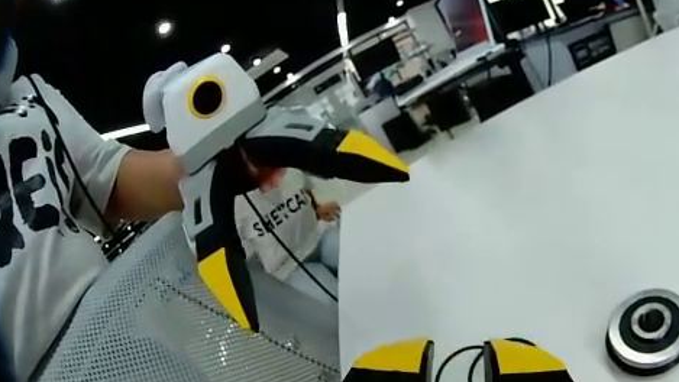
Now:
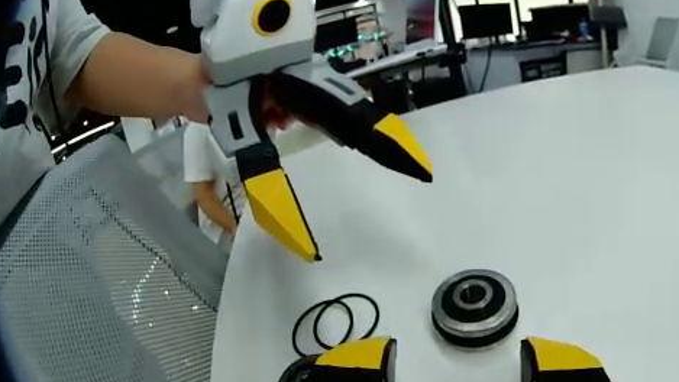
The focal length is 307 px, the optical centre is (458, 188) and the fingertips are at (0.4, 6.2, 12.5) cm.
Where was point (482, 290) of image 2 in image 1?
[661, 316]
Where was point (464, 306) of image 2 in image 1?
[642, 334]
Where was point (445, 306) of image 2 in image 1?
[622, 334]
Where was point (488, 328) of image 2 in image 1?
[666, 357]
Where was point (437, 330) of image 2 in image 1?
[612, 360]
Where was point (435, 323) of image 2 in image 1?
[610, 352]
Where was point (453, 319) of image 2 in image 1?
[631, 348]
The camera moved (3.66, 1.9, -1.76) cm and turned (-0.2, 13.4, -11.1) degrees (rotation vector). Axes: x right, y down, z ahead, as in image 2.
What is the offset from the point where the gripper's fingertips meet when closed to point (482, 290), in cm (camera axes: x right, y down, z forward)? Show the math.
In image 1: (661, 316)
Lens distortion: too large to triangulate
Estimated depth: about 14.3 cm
Right of the camera: about 1.2 cm
Down from the camera: about 4.9 cm
From the fingertips = (right, down, depth) - fingertips = (1.2, 4.9, 14.3) - (0.4, 6.2, 12.5) = (0.8, -1.3, 1.8) cm
Between the fingers? no
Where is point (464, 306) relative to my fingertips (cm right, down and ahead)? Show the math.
In image 1: (642, 334)
Lens distortion: too large to triangulate
Estimated depth: about 13.5 cm
Right of the camera: about 0.3 cm
Down from the camera: about 5.4 cm
From the fingertips = (right, down, depth) - fingertips = (0.3, 5.4, 13.5) - (0.4, 6.2, 12.5) = (-0.1, -0.8, 1.0) cm
Between the fingers? maybe
